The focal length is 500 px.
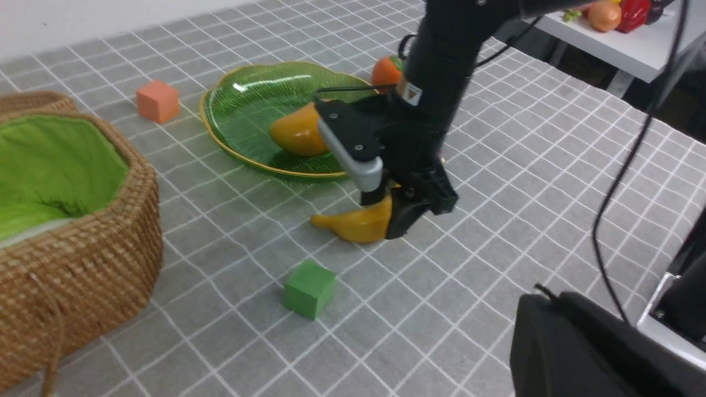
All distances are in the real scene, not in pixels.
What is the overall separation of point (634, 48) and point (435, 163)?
3.117ft

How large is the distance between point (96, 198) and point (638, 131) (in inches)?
34.04

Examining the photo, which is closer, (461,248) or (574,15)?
(461,248)

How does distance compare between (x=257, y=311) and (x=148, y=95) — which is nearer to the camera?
(x=257, y=311)

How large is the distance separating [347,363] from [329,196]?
224 millimetres

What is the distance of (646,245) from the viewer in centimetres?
66.3

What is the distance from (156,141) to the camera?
0.630 meters

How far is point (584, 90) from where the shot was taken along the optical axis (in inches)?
38.29

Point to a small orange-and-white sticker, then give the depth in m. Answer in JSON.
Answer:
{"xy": [411, 94], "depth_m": 0.425}

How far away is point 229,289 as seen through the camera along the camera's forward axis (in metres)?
0.488

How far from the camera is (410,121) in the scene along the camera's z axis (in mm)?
426

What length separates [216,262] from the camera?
0.509 m

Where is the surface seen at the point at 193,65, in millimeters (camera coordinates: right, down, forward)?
(-255, -217, 781)

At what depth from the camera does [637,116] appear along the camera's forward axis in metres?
0.934

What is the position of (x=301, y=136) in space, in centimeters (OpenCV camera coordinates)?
(-6.6, -8.1, 59.2)

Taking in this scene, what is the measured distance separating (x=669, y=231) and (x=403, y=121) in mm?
487

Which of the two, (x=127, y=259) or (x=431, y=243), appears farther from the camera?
(x=431, y=243)

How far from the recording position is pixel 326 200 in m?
0.607
